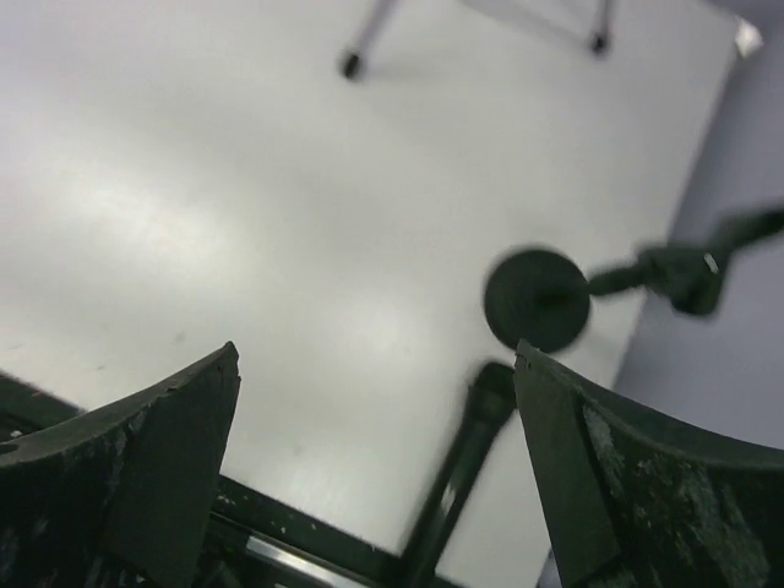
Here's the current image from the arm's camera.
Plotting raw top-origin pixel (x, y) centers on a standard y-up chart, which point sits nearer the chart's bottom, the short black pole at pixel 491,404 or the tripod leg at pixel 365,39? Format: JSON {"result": "the tripod leg"}
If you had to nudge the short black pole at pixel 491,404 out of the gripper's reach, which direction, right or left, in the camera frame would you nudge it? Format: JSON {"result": "right"}
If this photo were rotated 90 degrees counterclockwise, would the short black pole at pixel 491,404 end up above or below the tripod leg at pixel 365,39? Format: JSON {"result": "above"}
